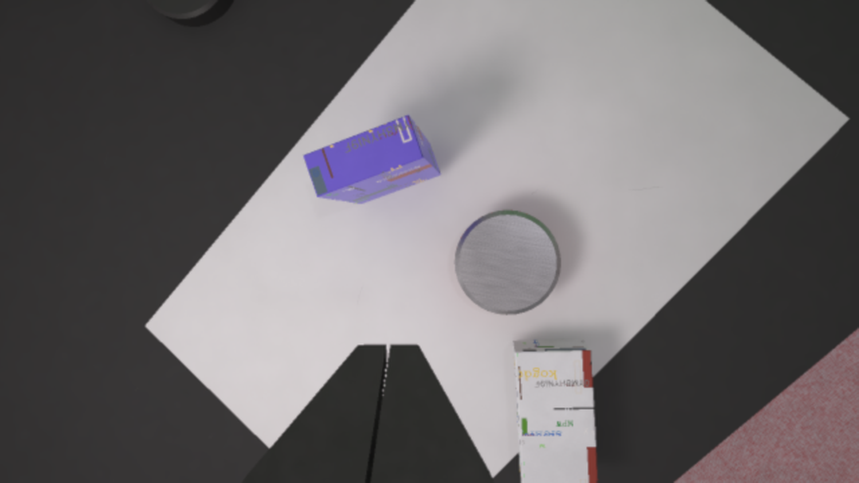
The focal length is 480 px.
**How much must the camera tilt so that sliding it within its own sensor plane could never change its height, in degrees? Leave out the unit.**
8

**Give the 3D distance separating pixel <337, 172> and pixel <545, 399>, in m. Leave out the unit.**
0.237

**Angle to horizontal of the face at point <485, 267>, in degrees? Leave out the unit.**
0

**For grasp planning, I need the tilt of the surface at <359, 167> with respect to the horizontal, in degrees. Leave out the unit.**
0

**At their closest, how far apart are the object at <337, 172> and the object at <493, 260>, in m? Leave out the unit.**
0.051

